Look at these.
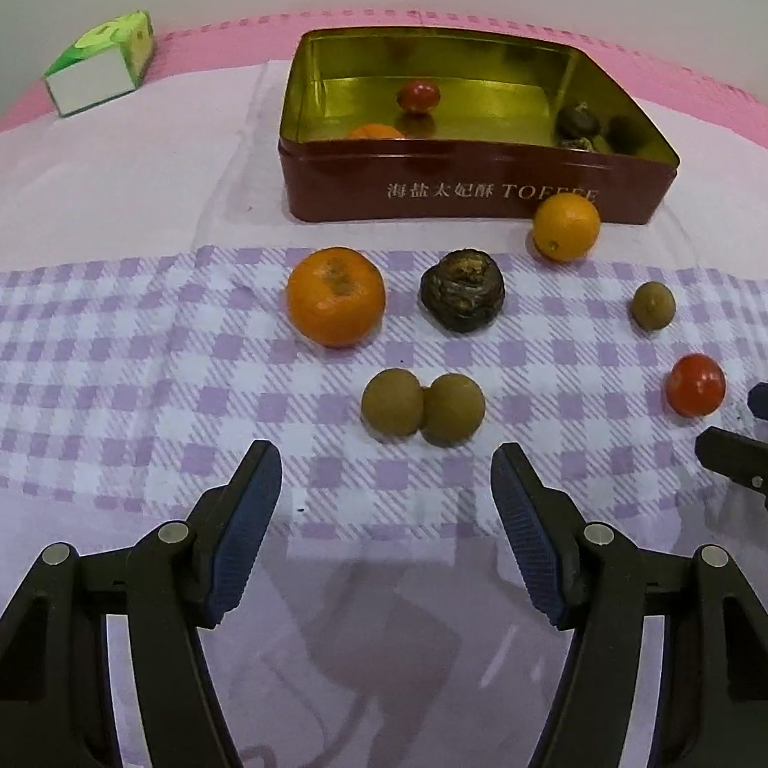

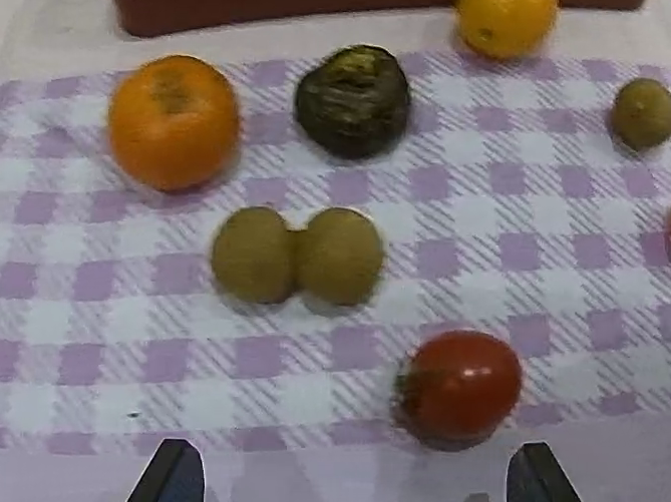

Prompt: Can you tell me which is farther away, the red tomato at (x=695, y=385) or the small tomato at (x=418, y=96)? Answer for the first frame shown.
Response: The more distant is the small tomato.

